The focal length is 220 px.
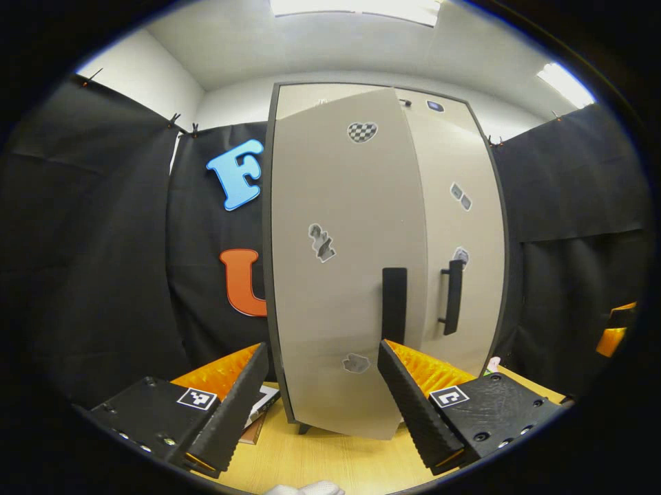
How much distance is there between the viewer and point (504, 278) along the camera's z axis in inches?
15.34

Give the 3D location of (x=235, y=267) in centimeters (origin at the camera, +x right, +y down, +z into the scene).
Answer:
(-42.2, 9.8, 90.7)

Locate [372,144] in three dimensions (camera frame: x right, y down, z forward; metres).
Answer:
(0.067, -0.187, 0.311)

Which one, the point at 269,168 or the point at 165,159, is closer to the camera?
the point at 269,168

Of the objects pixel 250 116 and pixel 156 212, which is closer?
pixel 156 212

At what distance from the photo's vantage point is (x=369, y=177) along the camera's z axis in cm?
31.5

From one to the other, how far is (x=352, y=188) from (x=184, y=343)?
113.9 cm

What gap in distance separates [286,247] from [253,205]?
67.0 centimetres

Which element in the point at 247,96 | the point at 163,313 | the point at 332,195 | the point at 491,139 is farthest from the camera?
the point at 247,96

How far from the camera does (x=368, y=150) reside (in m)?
0.31

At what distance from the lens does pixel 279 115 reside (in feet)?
1.35

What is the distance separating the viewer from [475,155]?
381mm

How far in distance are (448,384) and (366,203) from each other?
0.932 feet

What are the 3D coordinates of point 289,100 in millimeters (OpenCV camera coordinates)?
(-97, -408, 416)

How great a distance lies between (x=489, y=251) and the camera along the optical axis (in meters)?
0.37

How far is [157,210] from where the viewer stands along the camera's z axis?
764mm

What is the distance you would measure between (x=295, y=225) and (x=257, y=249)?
24.68 inches

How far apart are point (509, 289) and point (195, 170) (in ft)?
6.00

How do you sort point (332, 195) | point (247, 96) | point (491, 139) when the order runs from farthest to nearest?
1. point (247, 96)
2. point (491, 139)
3. point (332, 195)

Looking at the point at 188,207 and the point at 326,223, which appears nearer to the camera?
the point at 326,223

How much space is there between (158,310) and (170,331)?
0.13 m

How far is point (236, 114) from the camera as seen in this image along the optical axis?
122.5 centimetres

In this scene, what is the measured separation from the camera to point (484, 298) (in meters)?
0.37
